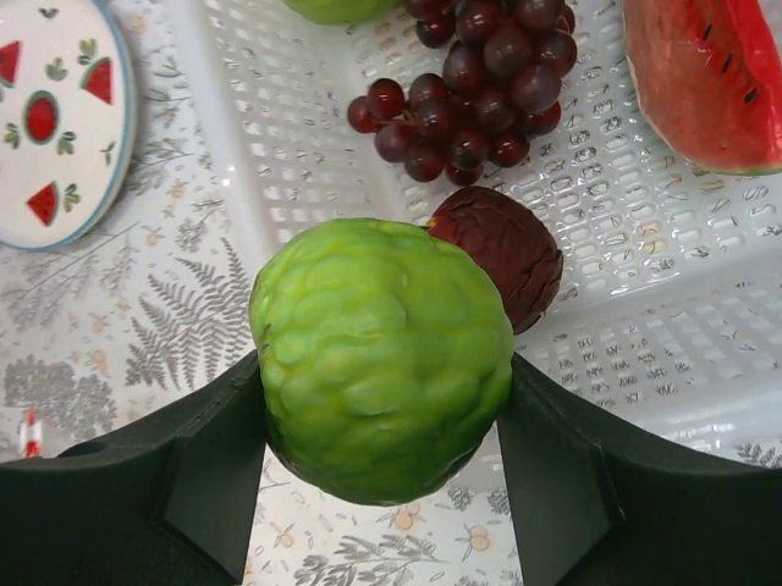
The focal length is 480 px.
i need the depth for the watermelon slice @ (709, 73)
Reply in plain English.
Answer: The distance from the camera to the watermelon slice @ (709, 73) is 18.2 centimetres.
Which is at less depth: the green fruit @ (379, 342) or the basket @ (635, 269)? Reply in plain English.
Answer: Looking at the green fruit @ (379, 342) and the basket @ (635, 269), what sits nearer the lens is the green fruit.
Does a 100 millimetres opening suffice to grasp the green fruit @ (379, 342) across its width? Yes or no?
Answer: Yes.
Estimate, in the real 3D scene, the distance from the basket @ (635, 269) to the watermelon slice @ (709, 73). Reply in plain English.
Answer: The real-world distance between the basket @ (635, 269) and the watermelon slice @ (709, 73) is approximately 9.4 centimetres.
